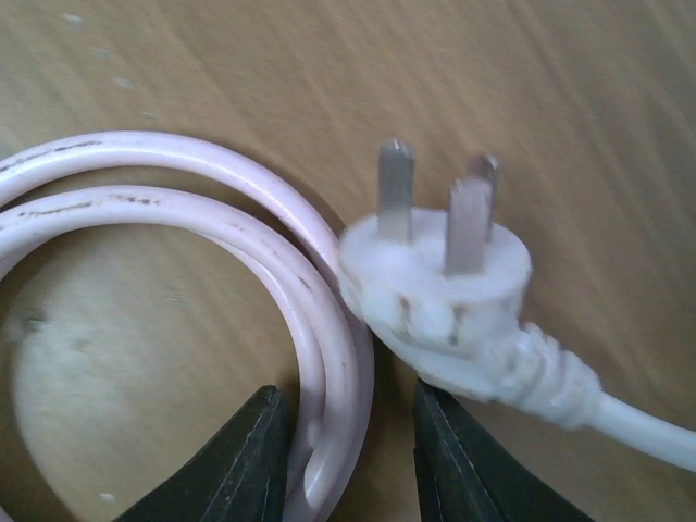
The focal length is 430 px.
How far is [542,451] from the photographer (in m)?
0.103

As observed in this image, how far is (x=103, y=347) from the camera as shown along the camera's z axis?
0.094 meters

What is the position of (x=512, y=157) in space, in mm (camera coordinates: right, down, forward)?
(38, -24, 98)

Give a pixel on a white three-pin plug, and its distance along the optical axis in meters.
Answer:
(440, 277), 0.073 meters

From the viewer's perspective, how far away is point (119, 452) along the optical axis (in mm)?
95

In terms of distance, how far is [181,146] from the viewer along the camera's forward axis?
0.087m

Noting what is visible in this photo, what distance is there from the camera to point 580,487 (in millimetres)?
104

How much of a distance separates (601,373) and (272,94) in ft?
0.334

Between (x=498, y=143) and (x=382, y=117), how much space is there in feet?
0.090

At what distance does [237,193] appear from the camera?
0.308ft

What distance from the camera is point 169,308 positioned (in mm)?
94

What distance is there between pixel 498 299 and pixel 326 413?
0.144 feet

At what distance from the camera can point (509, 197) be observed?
9.9 centimetres

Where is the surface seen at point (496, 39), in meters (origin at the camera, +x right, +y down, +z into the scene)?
(0.034, -0.051, 0.096)

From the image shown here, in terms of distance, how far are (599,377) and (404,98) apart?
0.081m
